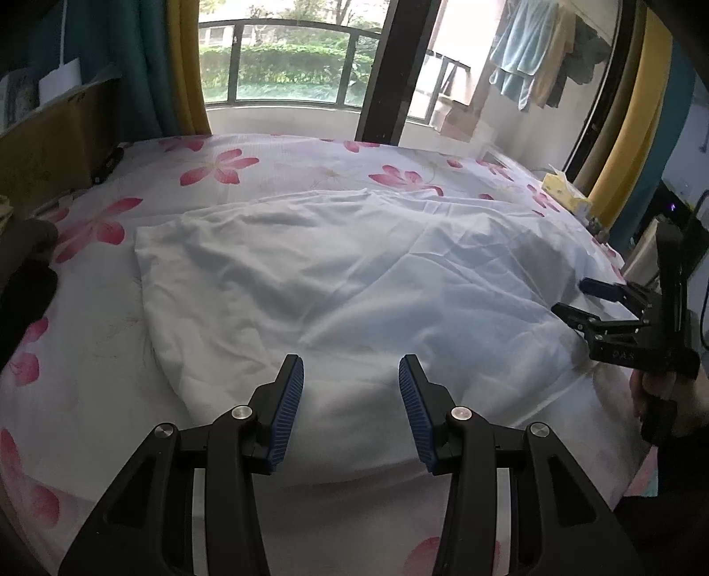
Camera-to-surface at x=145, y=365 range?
Around 119mm.
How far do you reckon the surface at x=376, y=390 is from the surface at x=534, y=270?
Around 202mm.
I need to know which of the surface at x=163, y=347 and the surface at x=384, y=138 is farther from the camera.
The surface at x=384, y=138.
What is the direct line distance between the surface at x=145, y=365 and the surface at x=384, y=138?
Around 548mm.
